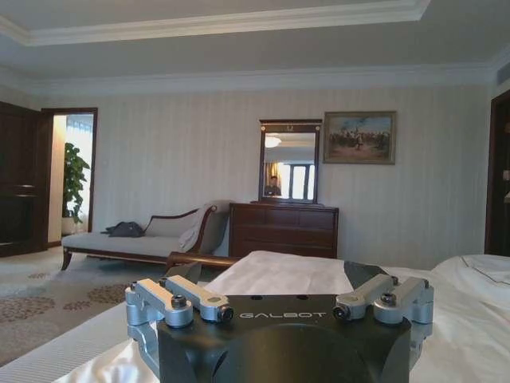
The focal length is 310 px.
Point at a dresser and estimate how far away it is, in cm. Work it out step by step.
Pixel: (283, 228)
Endpoints: (229, 229), (337, 230)
Size in the image = sqrt((337 - 229)**2 + (230 - 229)**2) = 108 px
Physical size ~ 110.6 cm
Depth = focal length * physical size / size in the image = 310 * 110.6 / 108 = 317.5 cm
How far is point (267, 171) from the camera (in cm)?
367.3
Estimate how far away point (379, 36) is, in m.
2.799
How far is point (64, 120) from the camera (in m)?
4.531
